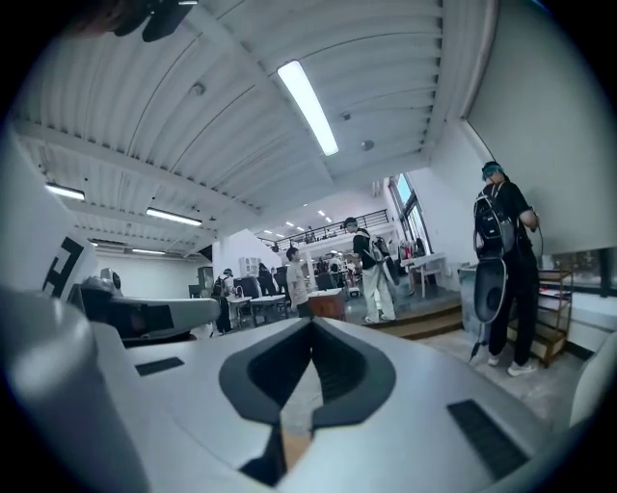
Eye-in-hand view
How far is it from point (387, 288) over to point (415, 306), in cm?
About 66.9 centimeters
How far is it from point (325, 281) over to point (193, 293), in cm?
About 449.1 centimeters
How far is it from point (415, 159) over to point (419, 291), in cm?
About 261.3 centimeters
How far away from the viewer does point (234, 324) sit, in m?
About 3.155 meters
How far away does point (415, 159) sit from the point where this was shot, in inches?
About 81.7 inches
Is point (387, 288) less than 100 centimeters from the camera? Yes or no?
No
